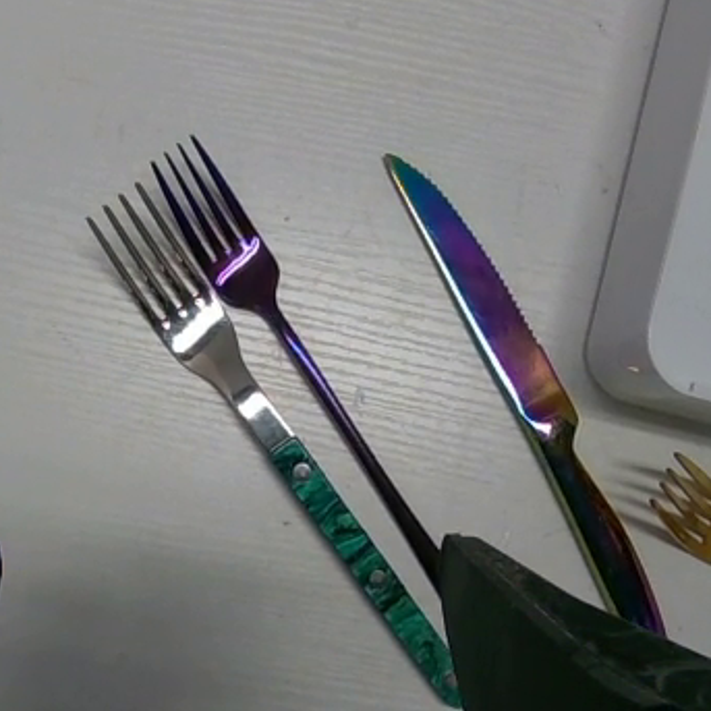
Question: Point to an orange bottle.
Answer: orange bottle not visible

Question: Point to the teal-handled fork.
Answer: column 311, row 500

Question: Where in the image do you see a purple knife, and how far from the camera (in centimetres)?
Answer: column 513, row 340, 30cm

Question: How far do the arm's fingertips sit from the purple fork at column 266, row 303?
Answer: 16cm

